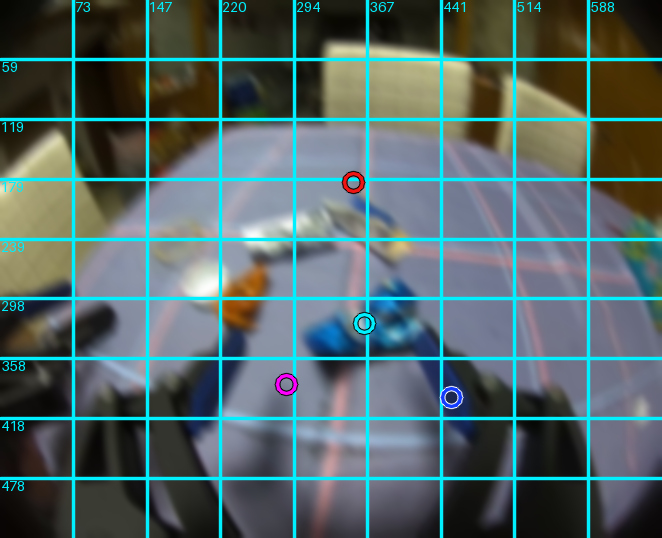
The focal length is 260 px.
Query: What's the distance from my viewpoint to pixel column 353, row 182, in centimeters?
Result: 31.4 cm
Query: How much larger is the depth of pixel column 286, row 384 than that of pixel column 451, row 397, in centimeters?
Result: 7.2 cm
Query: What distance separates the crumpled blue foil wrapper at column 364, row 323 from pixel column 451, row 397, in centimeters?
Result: 7.6 cm
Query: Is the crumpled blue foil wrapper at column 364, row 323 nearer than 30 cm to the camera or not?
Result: Yes
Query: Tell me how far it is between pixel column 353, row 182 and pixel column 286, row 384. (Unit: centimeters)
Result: 25.2 cm
